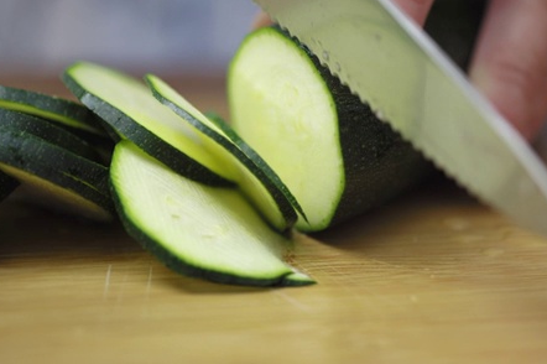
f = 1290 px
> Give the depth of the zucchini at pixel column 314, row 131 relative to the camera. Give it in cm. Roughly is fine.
Close to 29 cm.
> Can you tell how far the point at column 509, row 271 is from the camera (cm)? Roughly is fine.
Depth: 28 cm.
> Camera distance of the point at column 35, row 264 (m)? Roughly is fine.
Approximately 0.28 m.
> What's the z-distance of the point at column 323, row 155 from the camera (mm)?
289 mm.
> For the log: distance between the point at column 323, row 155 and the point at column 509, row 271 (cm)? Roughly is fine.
5 cm
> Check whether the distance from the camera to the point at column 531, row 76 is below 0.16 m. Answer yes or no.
no
